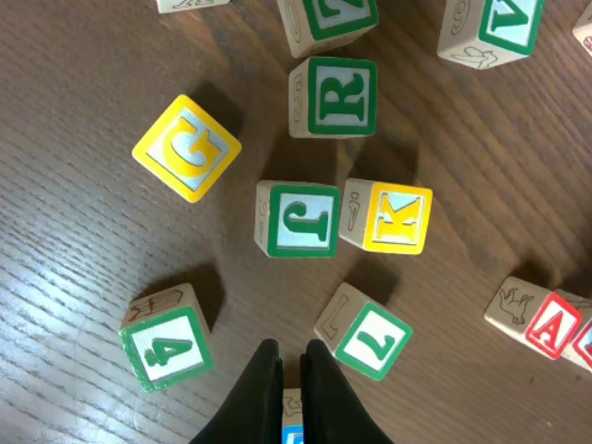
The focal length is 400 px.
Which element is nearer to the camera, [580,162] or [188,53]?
[188,53]

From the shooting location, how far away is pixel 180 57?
0.170 metres

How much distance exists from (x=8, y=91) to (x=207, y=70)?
0.079m

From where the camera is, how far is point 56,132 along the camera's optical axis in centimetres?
16.2

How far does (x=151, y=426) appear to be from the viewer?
0.193 meters

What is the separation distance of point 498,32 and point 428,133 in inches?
2.09

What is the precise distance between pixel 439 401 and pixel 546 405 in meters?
0.083

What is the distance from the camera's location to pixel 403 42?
0.195 m

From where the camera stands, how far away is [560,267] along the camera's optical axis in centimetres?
24.5

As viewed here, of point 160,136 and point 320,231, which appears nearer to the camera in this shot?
point 160,136

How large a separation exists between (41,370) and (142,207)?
0.086 m

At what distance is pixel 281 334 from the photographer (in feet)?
0.666

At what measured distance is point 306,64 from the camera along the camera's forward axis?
0.158 metres

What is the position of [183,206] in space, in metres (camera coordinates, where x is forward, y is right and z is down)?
(0.180, -0.051, -0.007)

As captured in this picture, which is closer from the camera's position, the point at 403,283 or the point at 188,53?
the point at 188,53

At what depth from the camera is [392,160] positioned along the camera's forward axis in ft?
0.669

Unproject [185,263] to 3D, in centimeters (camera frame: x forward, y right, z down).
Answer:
(18.4, -5.1, 1.9)

